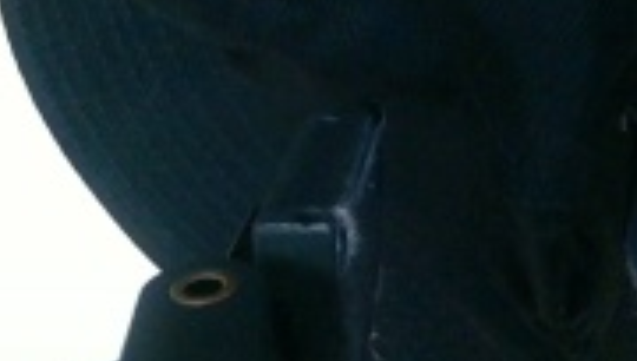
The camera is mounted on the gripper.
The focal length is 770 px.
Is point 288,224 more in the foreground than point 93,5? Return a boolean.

True

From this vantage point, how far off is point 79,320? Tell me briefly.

About 230 mm.

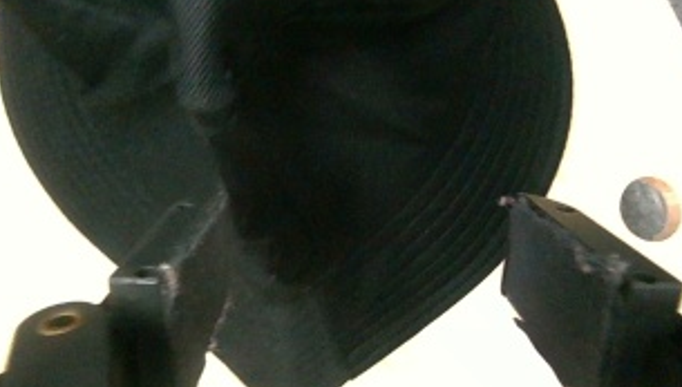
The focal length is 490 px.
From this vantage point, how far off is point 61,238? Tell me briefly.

About 346 mm.

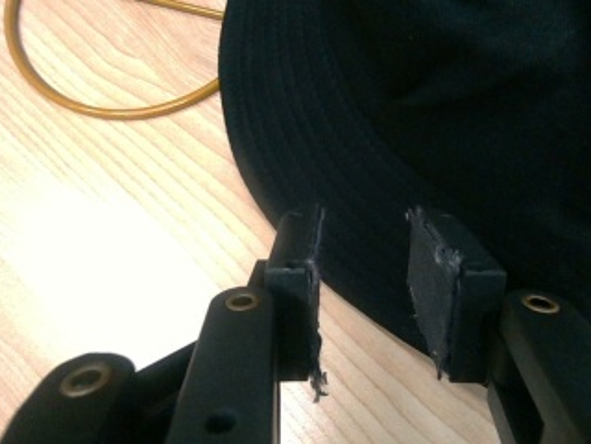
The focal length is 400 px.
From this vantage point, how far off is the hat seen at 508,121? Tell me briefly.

About 121 mm.

